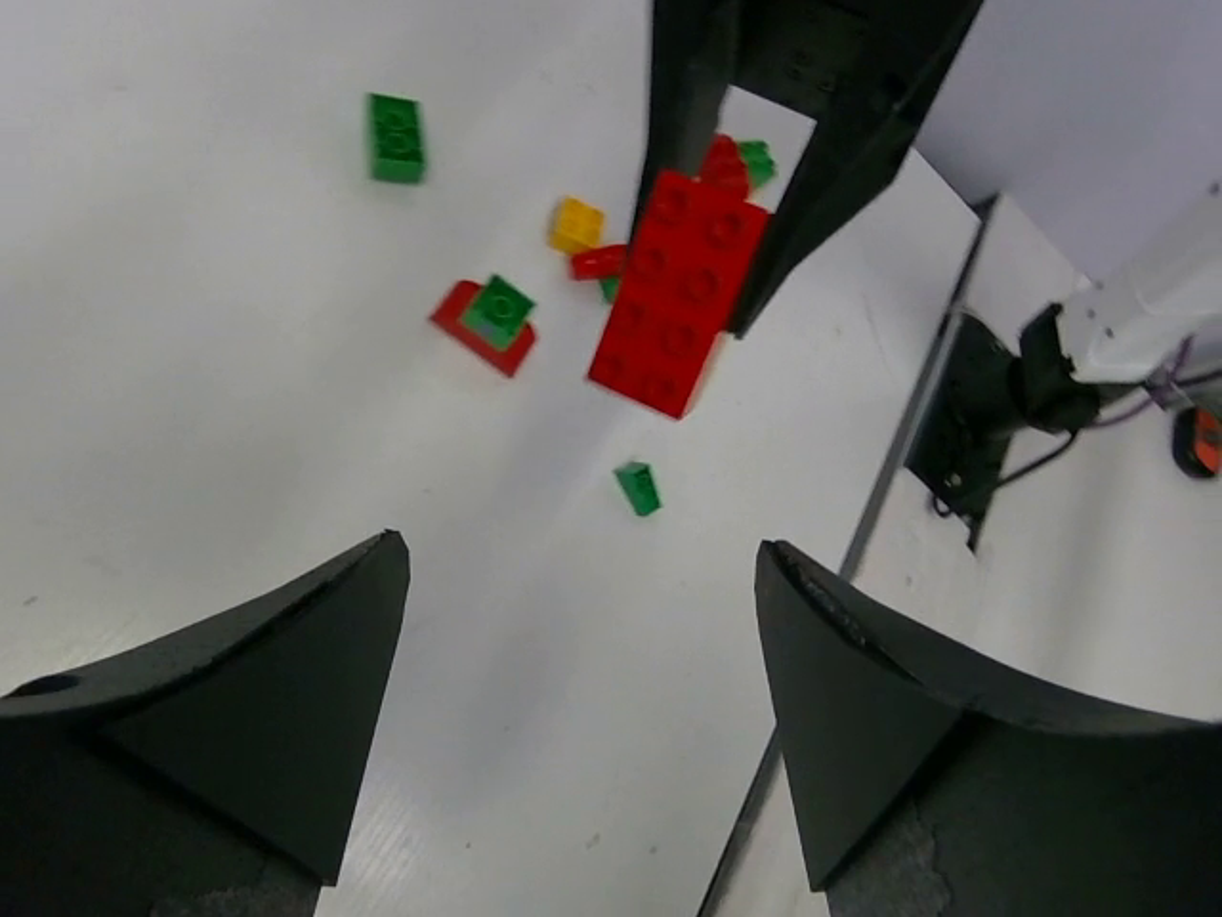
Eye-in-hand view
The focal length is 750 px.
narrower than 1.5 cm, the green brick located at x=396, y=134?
Nope.
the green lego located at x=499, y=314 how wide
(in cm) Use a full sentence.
The true width of the green lego located at x=499, y=314 is 3.2 cm.
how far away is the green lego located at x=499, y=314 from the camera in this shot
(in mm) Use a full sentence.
Relative to the camera, the green lego located at x=499, y=314 sits at a depth of 443 mm.
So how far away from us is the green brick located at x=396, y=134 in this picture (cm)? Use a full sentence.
The estimated depth of the green brick located at x=396, y=134 from the camera is 45.7 cm.
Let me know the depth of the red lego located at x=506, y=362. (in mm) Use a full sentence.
The red lego located at x=506, y=362 appears at a camera distance of 463 mm.
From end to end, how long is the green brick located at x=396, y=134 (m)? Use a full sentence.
Measured along its longest side, the green brick located at x=396, y=134 is about 0.054 m.
